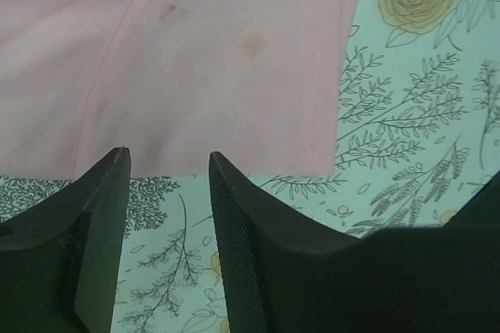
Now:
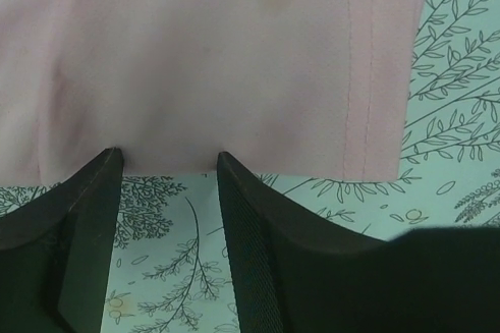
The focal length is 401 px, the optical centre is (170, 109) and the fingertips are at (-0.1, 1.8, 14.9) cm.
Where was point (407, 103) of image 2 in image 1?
[337, 123]
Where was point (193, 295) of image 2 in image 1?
[177, 282]
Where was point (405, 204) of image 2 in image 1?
[337, 201]
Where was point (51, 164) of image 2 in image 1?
[85, 161]
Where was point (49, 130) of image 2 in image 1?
[89, 134]
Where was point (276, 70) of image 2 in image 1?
[250, 97]
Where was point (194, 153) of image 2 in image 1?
[192, 157]
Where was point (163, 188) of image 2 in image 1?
[162, 186]
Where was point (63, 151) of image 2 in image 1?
[98, 150]
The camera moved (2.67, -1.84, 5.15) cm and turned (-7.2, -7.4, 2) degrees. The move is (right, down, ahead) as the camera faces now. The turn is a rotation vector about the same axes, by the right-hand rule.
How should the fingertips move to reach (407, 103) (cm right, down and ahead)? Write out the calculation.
Same point in image 1: (337, 123)
Lens distortion: small
Without the rotation = (337, 123) rotated by (7.2, 7.4, -2) degrees = (402, 64)
Parallax in y = 64 - 103 = -39 px
Pixels from centre = 64 - 109 = -45 px
Depth = (focal length * move down - pixels from centre * move ahead) / parallax = (401 * (-1.84) - (-45) * 5.15) / (-39) = (-737.84 - (-231.75)) / (-39) = -506.09 / (-39) = 13.0 cm
Right of the camera = (x - centre x) * depth / focal length = (407 - 170) * 13.0 / 401 = 7.7 cm
Down from the camera = (y - centre y) * depth / focal length = (103 - 109) * 13.0 / 401 = -0.2 cm
Offset = (right, down, depth) - fingertips = (7.7, -0.2, 13.0) - (-0.1, 1.8, 14.9) = (7.8, -2.0, -1.9) cm
If I closed now, would that point be between the fingertips? no
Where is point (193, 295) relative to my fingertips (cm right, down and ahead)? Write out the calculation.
Same point in image 1: (177, 282)
Lens distortion: small
Without the rotation = (177, 282) rotated by (7.2, 7.4, -2) degrees = (233, 225)
Parallax in y = 225 - 295 = -70 px
Pixels from centre = 225 - 109 = 116 px
Depth = (focal length * move down - pixels from centre * move ahead) / parallax = (401 * (-1.84) - 116 * 5.15) / (-70) = (-737.84 - 597.4) / (-70) = -1335.24 / (-70) = 19.1 cm
Right of the camera = (x - centre x) * depth / focal length = (193 - 170) * 19.1 / 401 = 1.1 cm
Down from the camera = (y - centre y) * depth / focal length = (295 - 109) * 19.1 / 401 = 8.9 cm
Offset = (right, down, depth) - fingertips = (1.1, 8.9, 19.1) - (-0.1, 1.8, 14.9) = (1.2, 7.1, 4.2) cm
If I closed now, would that point be between the fingertips? no
